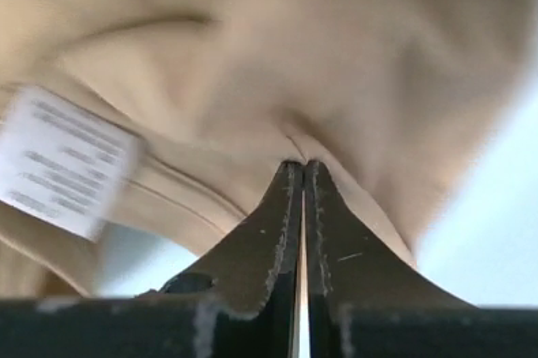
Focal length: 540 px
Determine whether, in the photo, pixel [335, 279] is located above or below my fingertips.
below

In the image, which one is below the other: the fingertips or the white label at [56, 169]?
the fingertips

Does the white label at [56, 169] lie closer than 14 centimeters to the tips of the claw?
yes

